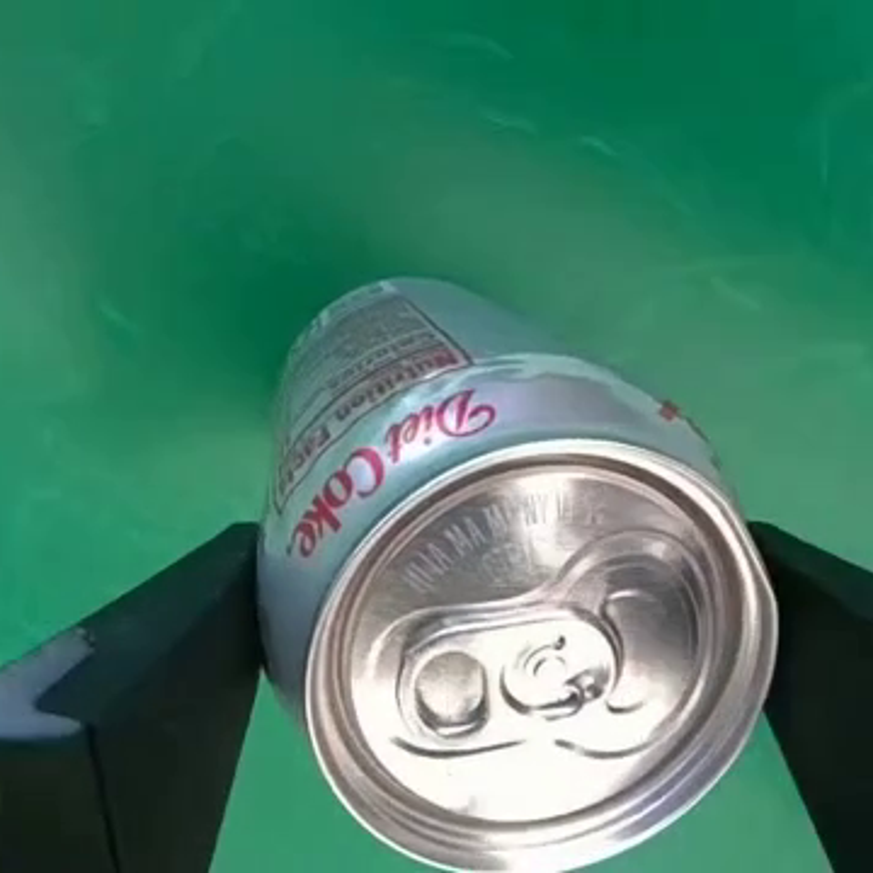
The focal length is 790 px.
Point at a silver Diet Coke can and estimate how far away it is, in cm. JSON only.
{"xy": [522, 655], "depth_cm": 9.6}
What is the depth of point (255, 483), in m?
0.208
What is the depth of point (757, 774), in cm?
25.9
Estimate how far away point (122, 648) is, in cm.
7.0
